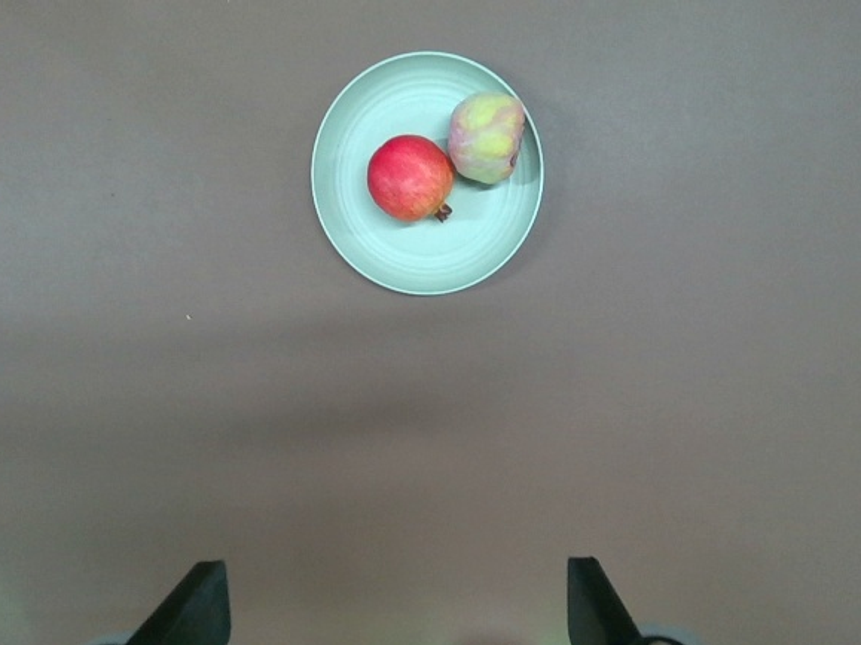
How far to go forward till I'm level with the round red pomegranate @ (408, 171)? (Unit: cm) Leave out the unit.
36.8
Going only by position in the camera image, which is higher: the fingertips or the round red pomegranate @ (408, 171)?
the round red pomegranate @ (408, 171)
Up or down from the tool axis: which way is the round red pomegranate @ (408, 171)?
up
